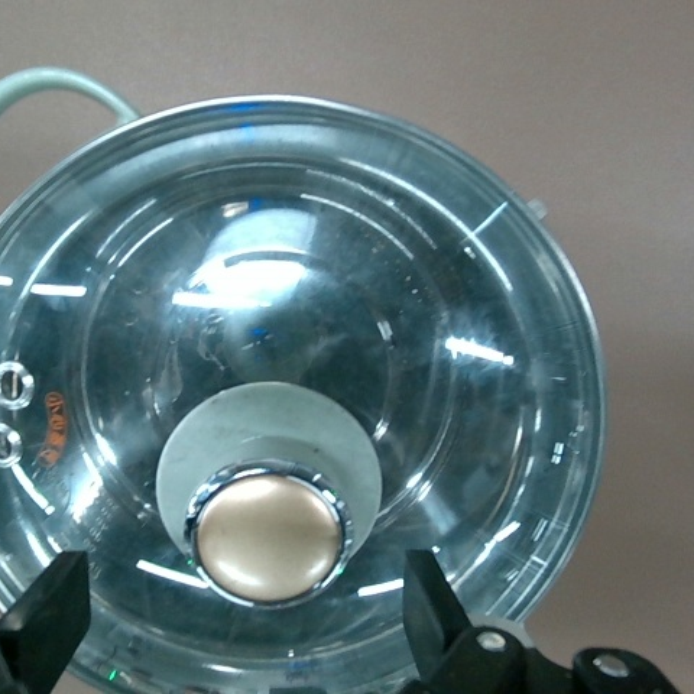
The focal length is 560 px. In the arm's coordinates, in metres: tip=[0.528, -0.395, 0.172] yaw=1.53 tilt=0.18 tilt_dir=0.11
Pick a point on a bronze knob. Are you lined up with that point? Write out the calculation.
Bronze knob: pixel (263, 531)
Going straight down, the gripper lands at: (247, 565)
Offset right in the image ≈ 0.005 m
Offset up in the image ≈ 0.017 m
Image right, in the arm's axes = (cos(yaw), sin(yaw)) = (cos(1.53), sin(1.53)) = (0.041, 0.999)
Image up, in the arm's axes = (-sin(yaw), cos(yaw)) = (-0.999, 0.041)
Move = offset right × image right + offset up × image up = 0.005 × (0.041, 0.999) + 0.017 × (-0.999, 0.041) = (-0.017, 0.006) m
Goal = tip + move = (0.528, -0.395) + (-0.017, 0.006) = (0.511, -0.389) m
Length of the move = √((-0.017)² + 0.006²) = 0.018 m
Lined up (within 0.02 m)? 0.018 < 0.02, so yes
